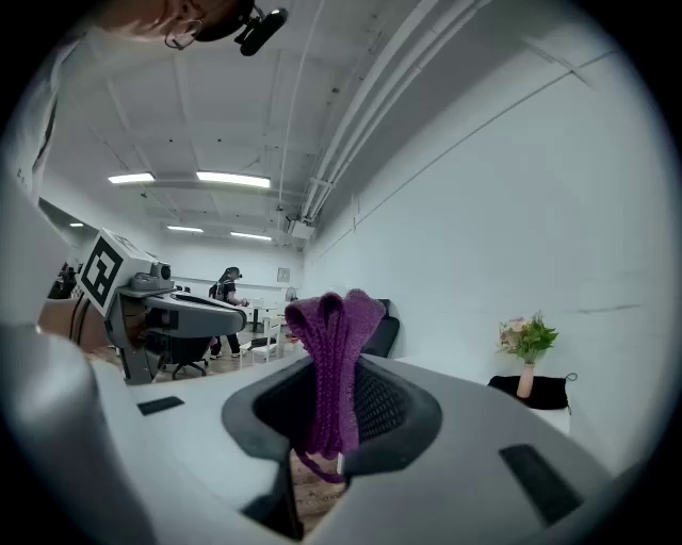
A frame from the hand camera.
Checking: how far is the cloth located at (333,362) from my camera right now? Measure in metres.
Somewhere near 0.088 metres.

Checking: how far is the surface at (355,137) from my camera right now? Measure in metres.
Somewhere near 1.318 metres.

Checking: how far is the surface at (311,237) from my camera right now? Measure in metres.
Somewhere near 4.445 metres.

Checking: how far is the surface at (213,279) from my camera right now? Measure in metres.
Somewhere near 4.082 metres.

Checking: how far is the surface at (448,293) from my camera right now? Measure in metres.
Somewhere near 0.844 metres.

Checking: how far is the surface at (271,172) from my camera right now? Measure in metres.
Somewhere near 2.698 metres.

